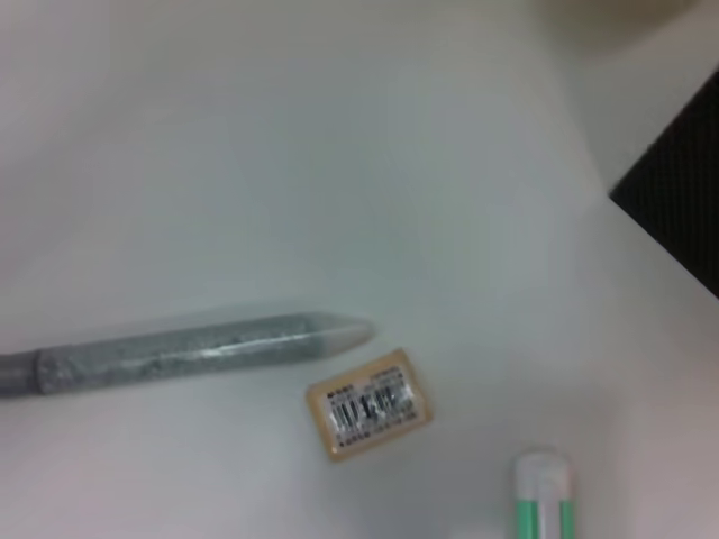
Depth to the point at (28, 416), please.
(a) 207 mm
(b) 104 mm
a

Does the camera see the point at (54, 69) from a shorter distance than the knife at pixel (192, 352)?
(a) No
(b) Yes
a

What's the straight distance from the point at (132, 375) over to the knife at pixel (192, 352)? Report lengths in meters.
0.019 m

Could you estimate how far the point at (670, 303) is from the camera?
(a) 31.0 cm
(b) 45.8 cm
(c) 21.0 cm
c

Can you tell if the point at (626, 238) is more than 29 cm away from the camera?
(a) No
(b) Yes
a

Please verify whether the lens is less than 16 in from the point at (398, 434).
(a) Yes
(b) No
a

